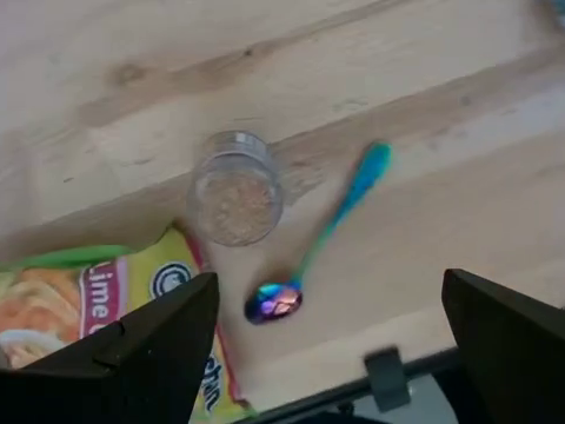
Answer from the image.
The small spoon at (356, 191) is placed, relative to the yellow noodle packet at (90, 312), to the right in this shot.
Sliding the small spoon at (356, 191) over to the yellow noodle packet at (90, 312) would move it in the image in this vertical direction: down.
